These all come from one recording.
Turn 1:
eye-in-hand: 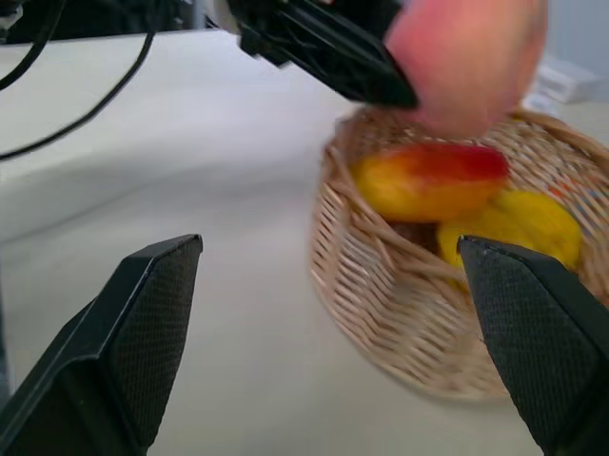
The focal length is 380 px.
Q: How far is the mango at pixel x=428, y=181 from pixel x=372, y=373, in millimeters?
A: 117 millimeters.
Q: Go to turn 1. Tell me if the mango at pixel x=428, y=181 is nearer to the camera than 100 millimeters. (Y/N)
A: N.
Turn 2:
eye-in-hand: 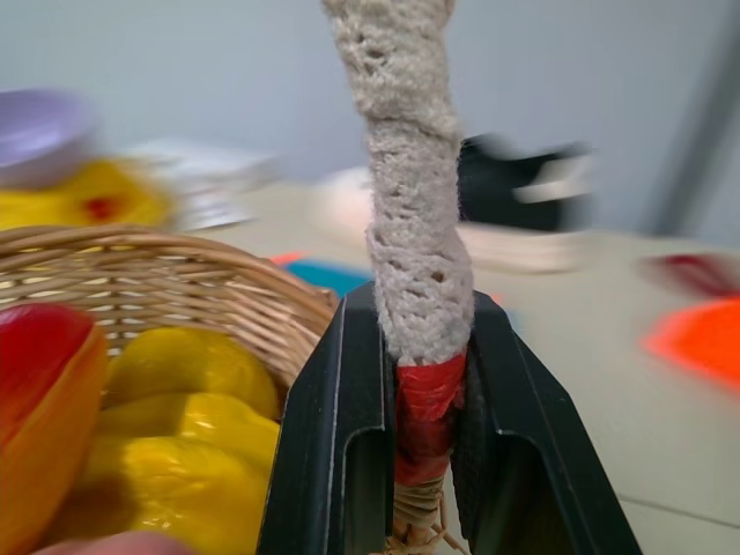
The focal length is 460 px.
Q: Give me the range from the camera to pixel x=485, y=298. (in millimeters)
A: 78 millimeters.
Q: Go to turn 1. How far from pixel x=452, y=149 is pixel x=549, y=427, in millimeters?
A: 192 millimeters.
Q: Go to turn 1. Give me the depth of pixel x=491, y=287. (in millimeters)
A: 87 millimeters.
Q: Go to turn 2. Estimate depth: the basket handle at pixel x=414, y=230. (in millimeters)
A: 63 millimeters.
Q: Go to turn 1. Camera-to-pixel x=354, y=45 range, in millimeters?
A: 144 millimeters.
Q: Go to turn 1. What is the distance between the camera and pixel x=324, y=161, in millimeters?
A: 217 millimeters.
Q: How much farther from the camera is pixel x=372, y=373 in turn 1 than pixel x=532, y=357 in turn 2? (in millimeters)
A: 154 millimeters.
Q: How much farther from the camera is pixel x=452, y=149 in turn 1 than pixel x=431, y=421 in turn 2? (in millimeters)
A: 164 millimeters.
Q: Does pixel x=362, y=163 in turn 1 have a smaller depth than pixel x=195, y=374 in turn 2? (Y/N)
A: N.
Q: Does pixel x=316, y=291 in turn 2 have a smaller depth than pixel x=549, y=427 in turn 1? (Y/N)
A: N.
